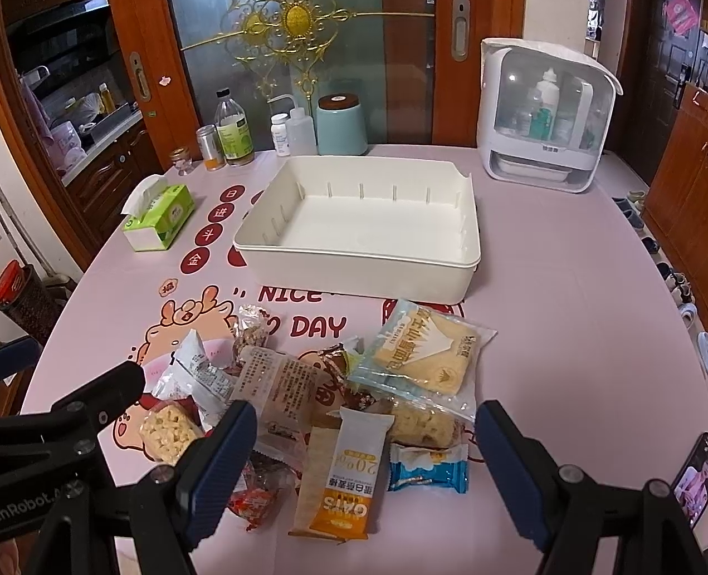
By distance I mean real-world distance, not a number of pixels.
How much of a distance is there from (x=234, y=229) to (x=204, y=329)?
21.8cm

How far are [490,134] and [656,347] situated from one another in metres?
0.47

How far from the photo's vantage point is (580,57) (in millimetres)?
416

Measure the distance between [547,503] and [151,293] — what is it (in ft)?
1.95

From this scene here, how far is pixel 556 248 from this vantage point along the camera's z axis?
50.1 cm

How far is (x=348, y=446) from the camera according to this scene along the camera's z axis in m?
0.29

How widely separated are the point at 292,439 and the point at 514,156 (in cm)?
61.5

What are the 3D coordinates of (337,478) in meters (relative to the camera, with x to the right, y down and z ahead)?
(-0.016, 0.170, 0.270)

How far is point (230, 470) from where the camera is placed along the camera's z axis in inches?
3.43

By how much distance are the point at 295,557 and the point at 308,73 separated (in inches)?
34.59

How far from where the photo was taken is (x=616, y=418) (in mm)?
304

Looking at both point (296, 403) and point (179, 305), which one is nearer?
point (296, 403)

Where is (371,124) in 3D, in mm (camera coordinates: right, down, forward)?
(42, -414, 792)

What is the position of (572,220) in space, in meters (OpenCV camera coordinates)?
(0.418, -0.138, 0.549)

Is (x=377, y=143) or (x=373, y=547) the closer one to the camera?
(x=373, y=547)

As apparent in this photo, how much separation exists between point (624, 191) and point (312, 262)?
2654mm

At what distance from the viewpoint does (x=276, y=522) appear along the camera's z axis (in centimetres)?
27.6

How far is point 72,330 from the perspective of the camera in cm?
46.8

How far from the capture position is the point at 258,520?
0.27 m

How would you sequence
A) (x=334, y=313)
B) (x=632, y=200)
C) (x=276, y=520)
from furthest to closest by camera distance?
(x=632, y=200)
(x=334, y=313)
(x=276, y=520)

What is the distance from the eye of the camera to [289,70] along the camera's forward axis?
68.3 centimetres

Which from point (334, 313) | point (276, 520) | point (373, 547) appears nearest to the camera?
point (373, 547)

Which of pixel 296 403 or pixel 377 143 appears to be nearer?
pixel 296 403
